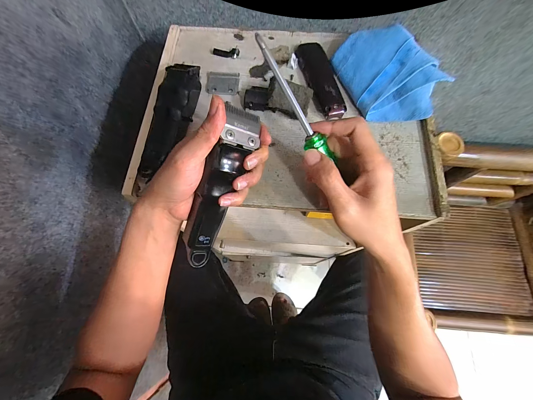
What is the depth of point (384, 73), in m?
0.311
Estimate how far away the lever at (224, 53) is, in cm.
37.0
